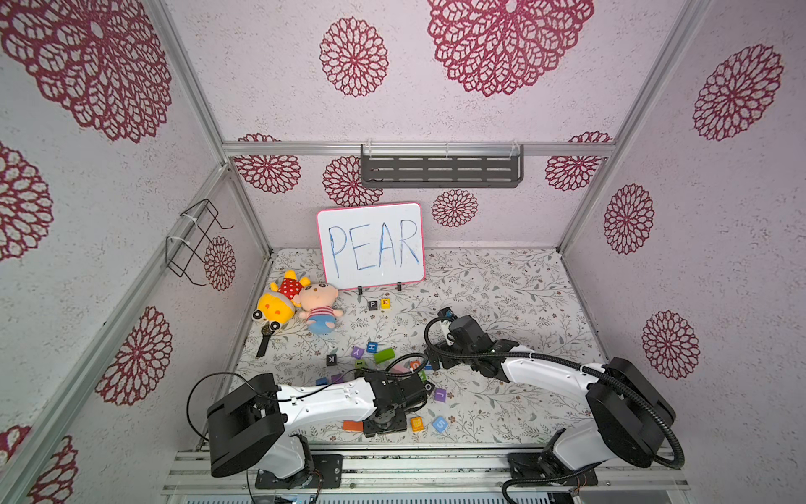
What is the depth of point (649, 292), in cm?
86.0
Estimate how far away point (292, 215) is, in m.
1.159
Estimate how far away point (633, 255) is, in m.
0.920
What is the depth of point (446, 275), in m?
1.160
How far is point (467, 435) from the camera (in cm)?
81.0
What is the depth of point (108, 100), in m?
0.598
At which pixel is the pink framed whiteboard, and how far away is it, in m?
(372, 245), 1.062 m
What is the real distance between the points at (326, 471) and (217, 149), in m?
0.936
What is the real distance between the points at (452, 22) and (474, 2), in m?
0.057
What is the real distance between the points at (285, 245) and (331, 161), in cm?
42.8
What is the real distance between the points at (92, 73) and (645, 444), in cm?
108.2
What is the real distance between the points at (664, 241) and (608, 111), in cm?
39.6
